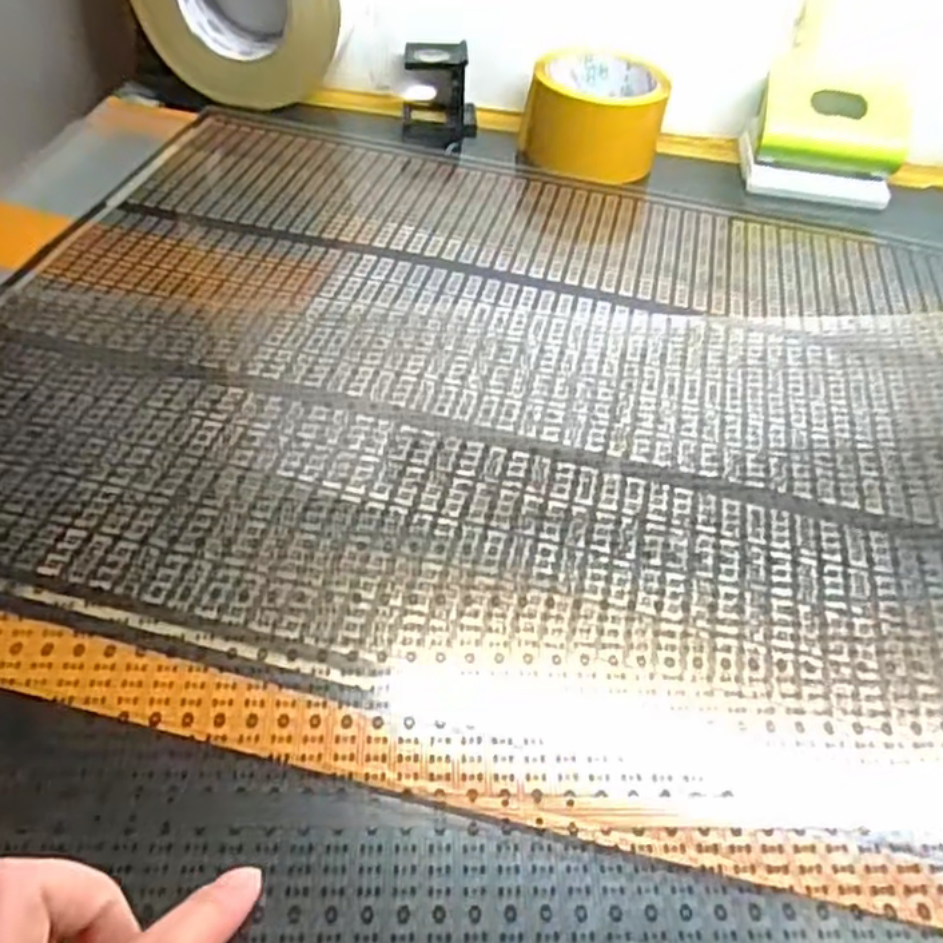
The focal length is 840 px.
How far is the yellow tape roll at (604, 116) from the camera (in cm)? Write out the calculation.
Edges: (526, 97), (661, 129)
Physical size ≈ 9.9 cm
Size in pixels = √((661 − 526)² + (129 − 97)²) = 139 px
Distance = focal length × physical size / size in pixels = 840 × 9.9 / 139 = 59.8 cm
